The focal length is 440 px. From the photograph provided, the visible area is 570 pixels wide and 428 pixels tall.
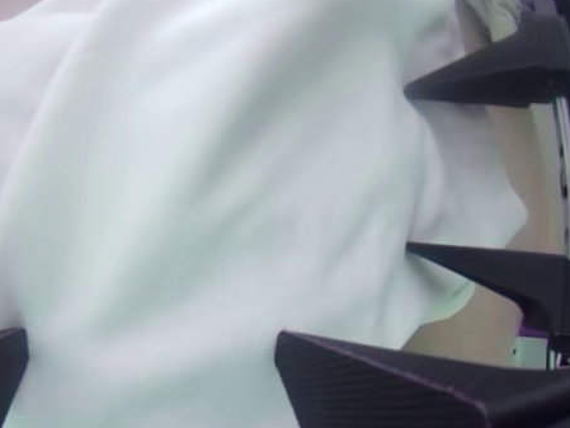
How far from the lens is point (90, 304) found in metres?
0.101

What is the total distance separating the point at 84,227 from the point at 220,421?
68 mm

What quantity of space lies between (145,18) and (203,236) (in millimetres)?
67

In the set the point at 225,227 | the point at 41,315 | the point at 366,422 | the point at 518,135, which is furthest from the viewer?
the point at 518,135

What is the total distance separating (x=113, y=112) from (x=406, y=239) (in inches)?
5.44

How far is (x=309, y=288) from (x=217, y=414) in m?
0.047

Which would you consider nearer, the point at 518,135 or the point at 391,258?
the point at 391,258

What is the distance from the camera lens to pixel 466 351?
0.366m

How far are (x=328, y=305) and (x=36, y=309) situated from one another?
89mm

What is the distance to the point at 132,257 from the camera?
4.10 inches

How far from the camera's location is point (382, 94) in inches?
6.80

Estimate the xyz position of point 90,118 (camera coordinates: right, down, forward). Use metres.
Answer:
(-0.050, -0.026, 0.106)

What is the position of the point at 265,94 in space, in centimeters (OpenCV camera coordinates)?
(-0.5, -3.5, 12.8)

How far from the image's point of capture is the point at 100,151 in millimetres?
107

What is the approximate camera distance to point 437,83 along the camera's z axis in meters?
0.202

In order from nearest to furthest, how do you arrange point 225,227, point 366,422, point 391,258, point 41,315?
point 366,422 → point 41,315 → point 225,227 → point 391,258

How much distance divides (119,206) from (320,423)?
72 mm

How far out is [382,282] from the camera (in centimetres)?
16.2

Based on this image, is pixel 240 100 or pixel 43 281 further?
pixel 240 100

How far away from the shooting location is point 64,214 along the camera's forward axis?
0.102 meters

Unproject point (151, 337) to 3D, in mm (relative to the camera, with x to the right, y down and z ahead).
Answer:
(-34, 32, 107)

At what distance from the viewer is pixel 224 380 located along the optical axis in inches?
4.60
